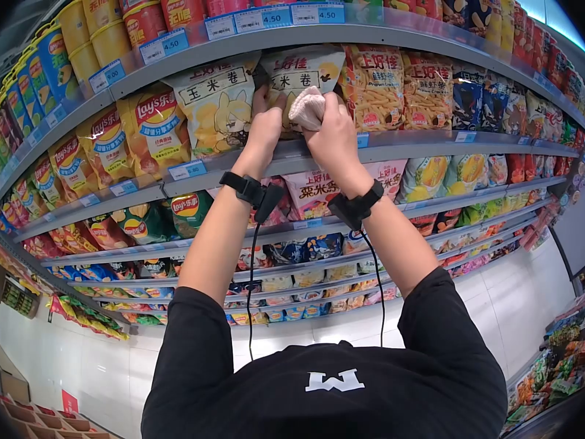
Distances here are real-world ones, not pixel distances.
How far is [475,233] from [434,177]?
710 mm

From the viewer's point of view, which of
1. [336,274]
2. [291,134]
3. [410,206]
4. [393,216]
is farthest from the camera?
[336,274]

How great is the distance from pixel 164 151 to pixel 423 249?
49.8cm

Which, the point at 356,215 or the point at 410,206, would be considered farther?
the point at 410,206

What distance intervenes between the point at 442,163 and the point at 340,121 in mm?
388

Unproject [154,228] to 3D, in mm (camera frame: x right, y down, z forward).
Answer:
(-399, 26, 561)

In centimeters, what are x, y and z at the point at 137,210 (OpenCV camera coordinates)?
(-41.6, -2.2, 49.7)

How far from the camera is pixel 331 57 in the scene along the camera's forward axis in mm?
288

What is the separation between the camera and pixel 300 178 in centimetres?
49.9

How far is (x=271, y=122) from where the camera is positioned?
312 millimetres

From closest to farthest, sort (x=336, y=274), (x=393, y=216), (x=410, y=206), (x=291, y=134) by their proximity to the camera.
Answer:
(x=393, y=216)
(x=291, y=134)
(x=410, y=206)
(x=336, y=274)

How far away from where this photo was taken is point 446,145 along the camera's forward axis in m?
0.451

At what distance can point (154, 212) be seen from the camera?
554 mm

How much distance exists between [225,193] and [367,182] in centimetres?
21.1

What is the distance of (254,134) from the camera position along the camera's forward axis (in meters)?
0.321

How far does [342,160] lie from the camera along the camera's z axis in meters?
0.315

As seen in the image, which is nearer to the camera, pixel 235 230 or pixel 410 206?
pixel 235 230

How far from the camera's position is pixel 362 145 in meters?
0.414

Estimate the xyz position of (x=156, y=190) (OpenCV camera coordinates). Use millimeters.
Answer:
(-296, -62, 423)

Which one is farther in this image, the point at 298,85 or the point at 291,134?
the point at 291,134

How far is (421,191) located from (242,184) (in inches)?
19.76

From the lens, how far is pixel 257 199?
350 millimetres

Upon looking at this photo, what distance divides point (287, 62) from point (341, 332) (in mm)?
1494
